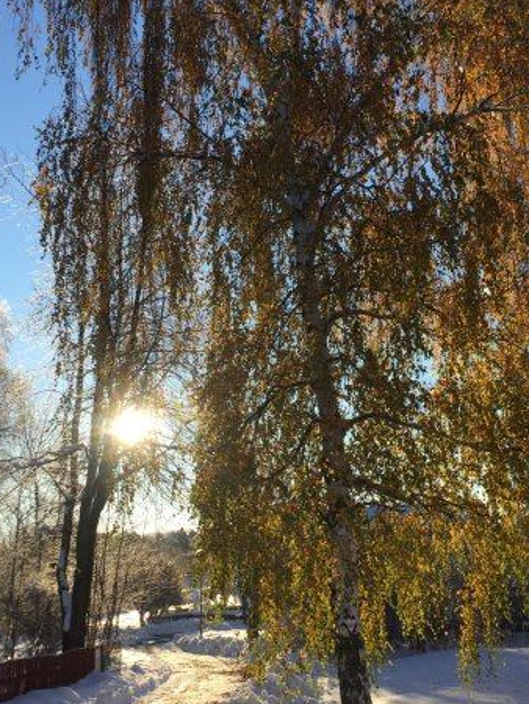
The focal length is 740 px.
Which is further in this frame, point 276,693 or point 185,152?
point 276,693

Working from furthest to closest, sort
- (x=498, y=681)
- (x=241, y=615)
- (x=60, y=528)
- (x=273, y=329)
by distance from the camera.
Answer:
(x=241, y=615) > (x=60, y=528) > (x=498, y=681) > (x=273, y=329)

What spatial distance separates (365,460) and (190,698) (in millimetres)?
10996

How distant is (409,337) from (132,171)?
9.19 ft

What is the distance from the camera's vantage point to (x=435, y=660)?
17823 mm

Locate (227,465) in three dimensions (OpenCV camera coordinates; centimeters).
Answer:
(-27, 86, 564)

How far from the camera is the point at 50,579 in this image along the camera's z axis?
78.5 ft

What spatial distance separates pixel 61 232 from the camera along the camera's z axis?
20.1 ft

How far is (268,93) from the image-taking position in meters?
6.42

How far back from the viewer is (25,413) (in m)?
28.6

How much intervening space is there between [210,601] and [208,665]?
16.5 m

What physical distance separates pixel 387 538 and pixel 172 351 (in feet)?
9.40

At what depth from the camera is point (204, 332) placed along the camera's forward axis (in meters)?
6.66

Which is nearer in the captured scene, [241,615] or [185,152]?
[185,152]

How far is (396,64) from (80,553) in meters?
14.5

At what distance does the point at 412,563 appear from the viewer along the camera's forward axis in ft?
20.5

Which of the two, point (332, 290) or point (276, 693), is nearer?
point (332, 290)

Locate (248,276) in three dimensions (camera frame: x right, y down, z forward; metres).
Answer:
(-0.13, -0.62, 6.13)

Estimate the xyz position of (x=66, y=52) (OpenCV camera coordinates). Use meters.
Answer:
(-1.59, -2.42, 6.15)

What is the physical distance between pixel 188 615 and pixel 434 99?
3790cm

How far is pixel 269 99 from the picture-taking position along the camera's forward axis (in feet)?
21.0

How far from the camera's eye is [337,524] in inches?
248

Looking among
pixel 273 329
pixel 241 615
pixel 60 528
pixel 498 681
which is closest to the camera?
pixel 273 329
